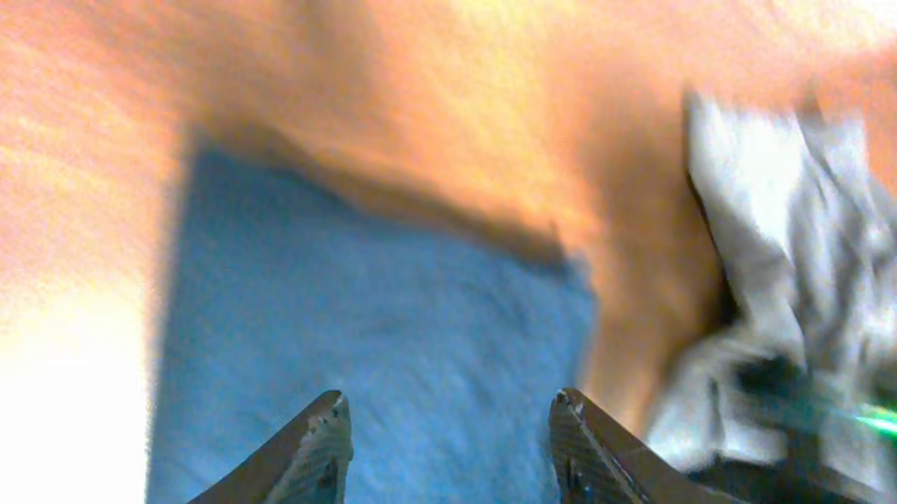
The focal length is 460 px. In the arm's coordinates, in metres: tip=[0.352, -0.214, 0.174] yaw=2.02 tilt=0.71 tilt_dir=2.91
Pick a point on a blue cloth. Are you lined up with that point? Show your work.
Blue cloth: at (331, 298)
Spot straight below the gripper: (296, 333)
Gap right in the image: about 0.019 m
Gap up in the image: about 0.019 m
Image right, in the arm's axes = (cos(yaw), sin(yaw)) = (cos(2.02), sin(2.02)) = (-0.434, 0.901)
Image up, in the arm's axes = (-sin(yaw), cos(yaw)) = (-0.901, -0.434)
Move = gap right * image right + gap up * image up = 0.019 * (-0.434, 0.901) + 0.019 * (-0.901, -0.434) = (-0.025, 0.009) m
Goal = tip + move = (0.352, -0.214) + (-0.025, 0.009) = (0.327, -0.205) m
Length of the move = sqrt((-0.025)^2 + 0.009^2) = 0.027 m
Lined up (within 0.02 m)? 0.027 >= 0.02, so no
